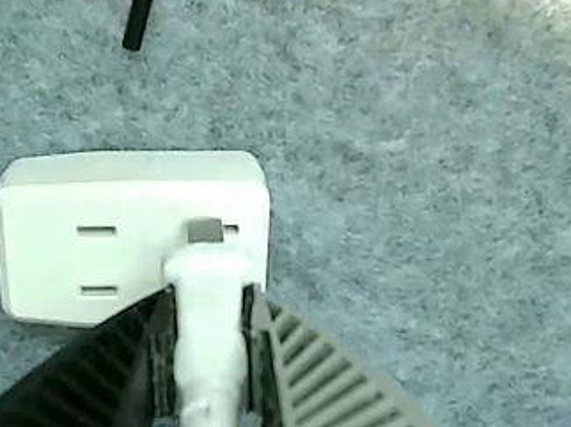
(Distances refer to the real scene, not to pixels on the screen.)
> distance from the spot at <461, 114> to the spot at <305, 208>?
About 3.6 cm
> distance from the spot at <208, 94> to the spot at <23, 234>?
About 4.4 cm
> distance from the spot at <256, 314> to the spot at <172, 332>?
About 1.3 cm
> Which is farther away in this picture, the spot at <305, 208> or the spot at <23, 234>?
The spot at <305, 208>
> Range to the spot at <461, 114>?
About 16.4 cm
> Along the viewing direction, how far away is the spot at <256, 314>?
About 12.5 cm
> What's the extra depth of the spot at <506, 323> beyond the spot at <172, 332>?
About 5.6 cm
